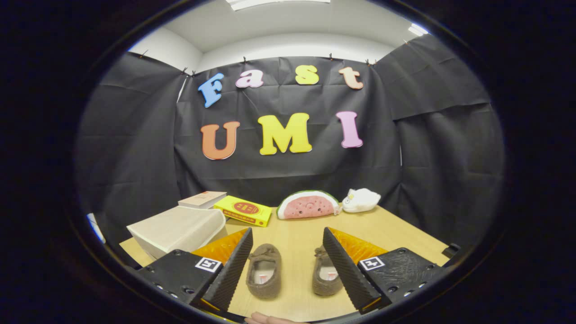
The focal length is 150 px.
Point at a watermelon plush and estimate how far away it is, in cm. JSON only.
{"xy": [308, 204], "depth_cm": 63.6}
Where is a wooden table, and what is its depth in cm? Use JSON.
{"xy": [297, 234], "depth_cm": 49.4}
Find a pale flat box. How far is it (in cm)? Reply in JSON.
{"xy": [202, 199], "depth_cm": 62.5}
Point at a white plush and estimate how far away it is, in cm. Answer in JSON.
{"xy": [361, 200], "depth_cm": 62.5}
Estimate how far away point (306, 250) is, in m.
0.374
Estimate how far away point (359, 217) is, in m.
0.583
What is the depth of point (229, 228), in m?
0.512
